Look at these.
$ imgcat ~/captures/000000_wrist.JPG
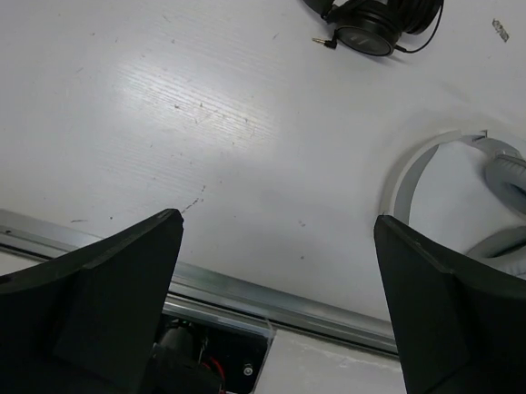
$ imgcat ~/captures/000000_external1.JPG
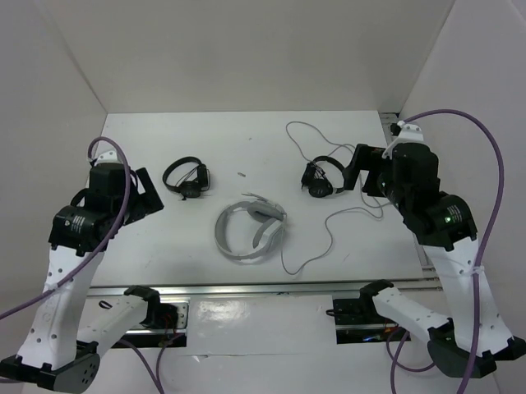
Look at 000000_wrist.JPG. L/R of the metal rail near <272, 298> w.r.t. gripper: left
